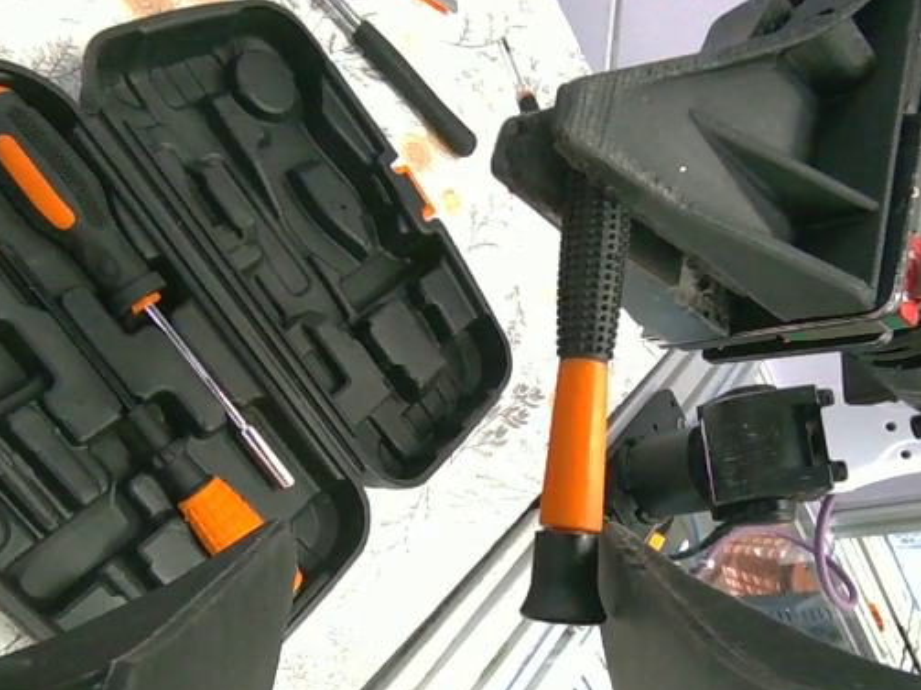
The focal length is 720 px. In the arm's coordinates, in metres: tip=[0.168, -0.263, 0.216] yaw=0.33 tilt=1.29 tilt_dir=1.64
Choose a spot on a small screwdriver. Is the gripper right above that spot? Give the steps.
Small screwdriver: pixel (33, 161)
Spot straight below the gripper: (440, 534)
Offset right in the picture ≈ -0.068 m
Offset up in the picture ≈ 0.161 m
Picture right, in the arm's axes = (cos(yaw), sin(yaw)) = (cos(0.33), sin(0.33)) = (0.946, 0.324)
Picture up, in the arm's axes = (-sin(yaw), cos(yaw)) = (-0.324, 0.946)
Move = offset right × picture right + offset up × picture up = -0.068 × (0.946, 0.324) + 0.161 × (-0.324, 0.946) = (-0.116, 0.130) m
Target = tip + move = (0.168, -0.263) + (-0.116, 0.130) = (0.052, -0.133) m
Length of the move = √((-0.116)² + 0.130²) = 0.174 m
Lined up (within 0.02 m)? 0.174 ≥ 0.02, so no
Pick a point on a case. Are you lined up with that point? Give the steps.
Case: pixel (330, 306)
Spot straight below the gripper: (440, 534)
Offset right in the picture ≈ 0.083 m (as if seen from straight overhead; perspective puts the point's pixel left of the landing spot)
Offset up in the picture ≈ 0.163 m
Picture right, in the arm's axes = (cos(yaw), sin(yaw)) = (cos(0.33), sin(0.33)) = (0.946, 0.324)
Picture up, in the arm's axes = (-sin(yaw), cos(yaw)) = (-0.324, 0.946)
Move = offset right × picture right + offset up × picture up = 0.083 × (0.946, 0.324) + 0.163 × (-0.324, 0.946) = (0.026, 0.181) m
Target = tip + move = (0.168, -0.263) + (0.026, 0.181) = (0.194, -0.082) m
Length of the move = √(0.026² + 0.181²) = 0.183 m
Lined up (within 0.02 m)? 0.183 ≥ 0.02, so no
